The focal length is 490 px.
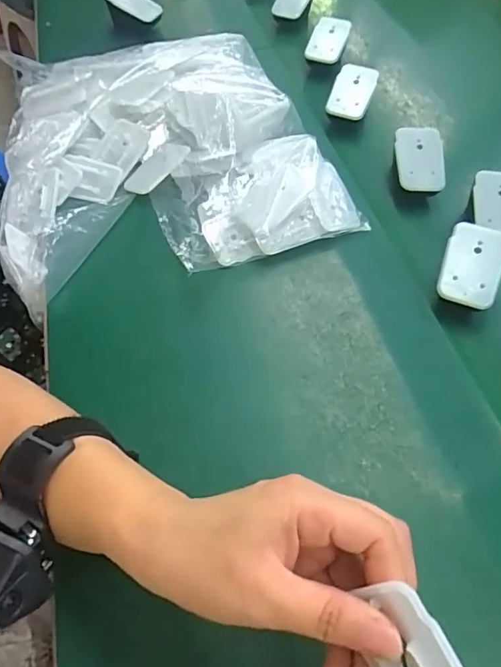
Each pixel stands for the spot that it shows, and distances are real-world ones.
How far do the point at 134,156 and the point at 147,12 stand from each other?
0.919 feet

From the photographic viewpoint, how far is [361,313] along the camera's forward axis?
38.4cm

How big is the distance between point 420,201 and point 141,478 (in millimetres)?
360

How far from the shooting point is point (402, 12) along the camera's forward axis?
85.3 centimetres

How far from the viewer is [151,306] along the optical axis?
1.316 feet

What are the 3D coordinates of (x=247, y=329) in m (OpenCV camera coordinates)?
(-0.002, -0.004, 0.384)

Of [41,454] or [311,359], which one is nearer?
[41,454]

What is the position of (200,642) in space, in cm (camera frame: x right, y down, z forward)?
(-2.7, 16.3, 27.4)

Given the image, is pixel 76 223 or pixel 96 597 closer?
pixel 96 597

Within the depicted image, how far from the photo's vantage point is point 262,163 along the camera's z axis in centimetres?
40.8

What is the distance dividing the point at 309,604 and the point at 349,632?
1.8 centimetres

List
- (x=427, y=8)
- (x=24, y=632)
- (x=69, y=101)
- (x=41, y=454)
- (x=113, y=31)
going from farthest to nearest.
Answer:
(x=427, y=8) > (x=113, y=31) > (x=69, y=101) > (x=24, y=632) > (x=41, y=454)

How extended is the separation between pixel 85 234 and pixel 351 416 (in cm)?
26.2

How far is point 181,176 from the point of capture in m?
0.45

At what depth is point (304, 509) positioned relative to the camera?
0.698 ft

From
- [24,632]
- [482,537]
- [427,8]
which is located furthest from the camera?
[427,8]

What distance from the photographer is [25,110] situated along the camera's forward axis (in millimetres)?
493

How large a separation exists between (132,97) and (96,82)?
4.1 centimetres

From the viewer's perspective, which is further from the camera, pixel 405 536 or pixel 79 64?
pixel 79 64

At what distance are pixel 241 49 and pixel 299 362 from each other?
14.22 inches

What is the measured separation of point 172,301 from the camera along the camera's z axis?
40.3 cm

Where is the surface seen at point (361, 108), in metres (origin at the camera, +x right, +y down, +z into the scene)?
(0.116, -0.234, 0.498)

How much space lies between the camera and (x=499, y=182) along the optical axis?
16.28 inches
